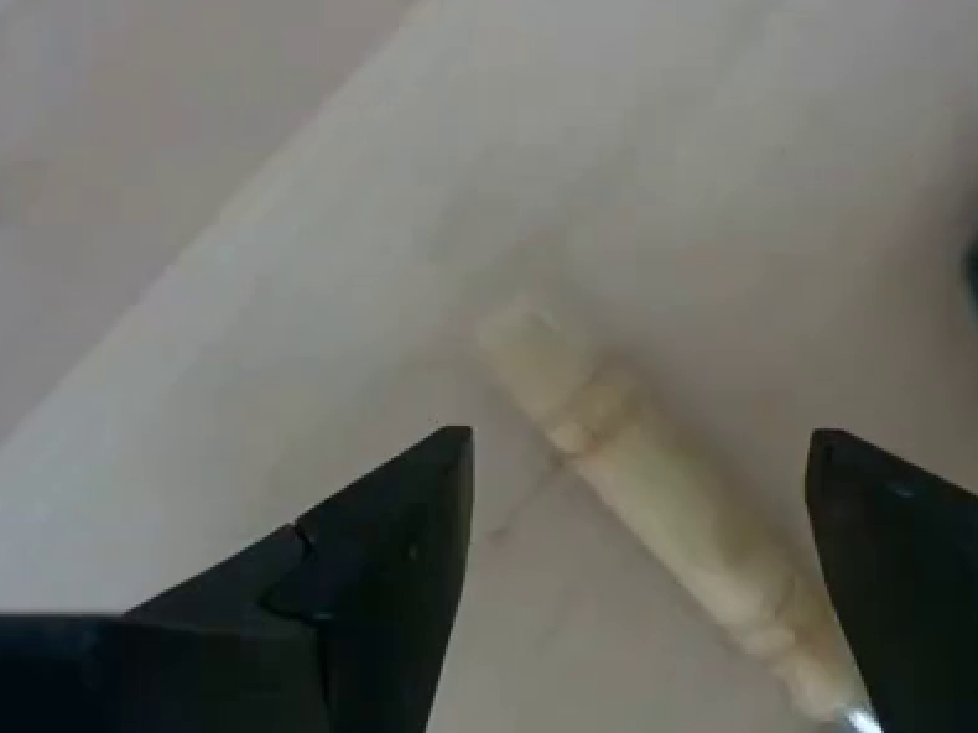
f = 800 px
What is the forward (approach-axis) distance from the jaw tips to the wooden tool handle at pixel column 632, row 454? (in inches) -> 1.1 in forward.
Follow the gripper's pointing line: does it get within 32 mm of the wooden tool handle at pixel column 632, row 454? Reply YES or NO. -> YES.
